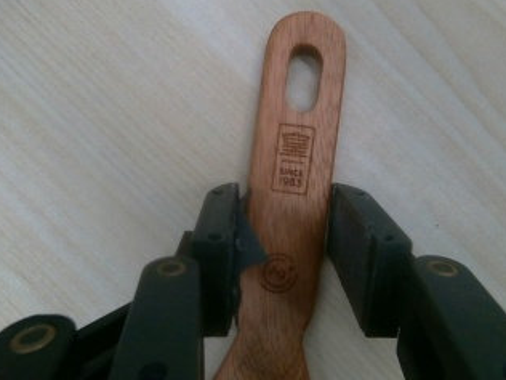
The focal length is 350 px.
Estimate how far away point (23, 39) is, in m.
0.114
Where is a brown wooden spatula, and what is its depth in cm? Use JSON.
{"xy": [297, 135], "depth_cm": 10.5}
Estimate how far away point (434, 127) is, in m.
0.113
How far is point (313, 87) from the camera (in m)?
0.113
